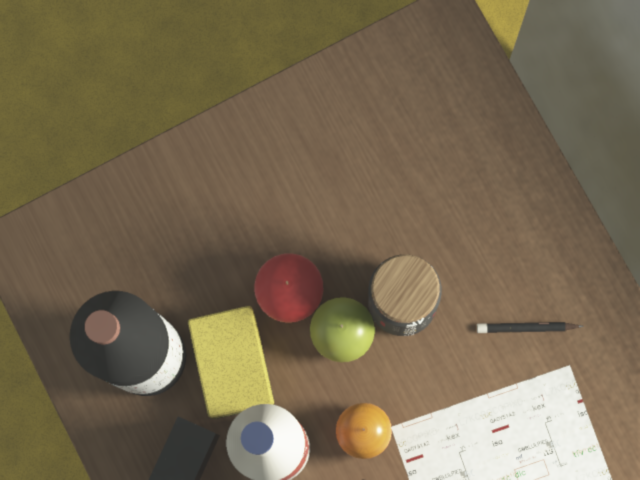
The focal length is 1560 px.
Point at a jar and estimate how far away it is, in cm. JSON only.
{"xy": [404, 294], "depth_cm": 162.2}
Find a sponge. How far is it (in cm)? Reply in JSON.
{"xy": [230, 362], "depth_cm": 170.1}
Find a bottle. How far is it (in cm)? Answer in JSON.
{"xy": [267, 443], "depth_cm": 142.4}
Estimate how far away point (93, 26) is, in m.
2.45
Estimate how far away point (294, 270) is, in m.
1.69
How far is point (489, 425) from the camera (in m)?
1.72
